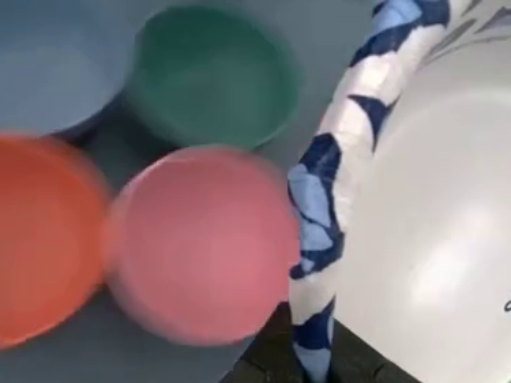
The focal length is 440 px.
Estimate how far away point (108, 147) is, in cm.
41.7
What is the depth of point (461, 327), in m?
0.17
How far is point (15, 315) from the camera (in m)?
0.32
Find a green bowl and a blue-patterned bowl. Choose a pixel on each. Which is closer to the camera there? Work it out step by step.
Green bowl: pixel (214, 87), depth ≈ 44.7 cm
Blue-patterned bowl: pixel (502, 145), depth ≈ 16.6 cm
Comparison: 16.6 < 44.7
Answer: blue-patterned bowl
